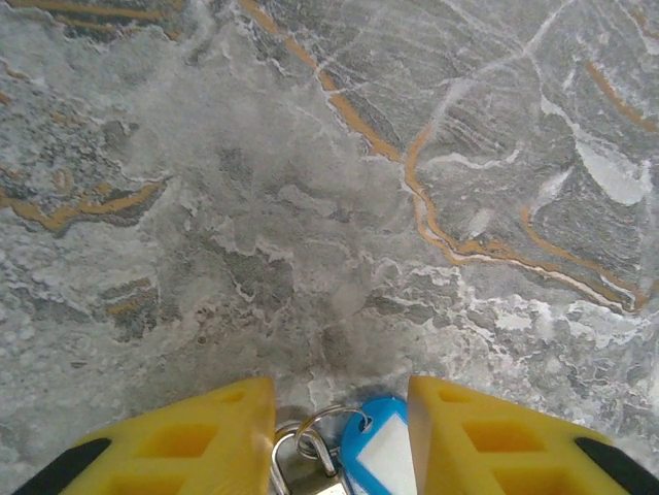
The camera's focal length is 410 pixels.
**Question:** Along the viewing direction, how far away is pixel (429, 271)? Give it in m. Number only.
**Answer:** 0.101

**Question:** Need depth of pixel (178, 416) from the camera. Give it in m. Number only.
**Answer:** 0.072

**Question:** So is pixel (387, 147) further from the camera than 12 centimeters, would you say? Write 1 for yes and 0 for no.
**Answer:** 0

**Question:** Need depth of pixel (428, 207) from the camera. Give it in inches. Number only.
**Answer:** 3.9

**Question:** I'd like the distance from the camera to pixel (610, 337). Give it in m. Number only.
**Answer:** 0.116

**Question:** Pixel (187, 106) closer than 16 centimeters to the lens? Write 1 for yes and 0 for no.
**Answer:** 1

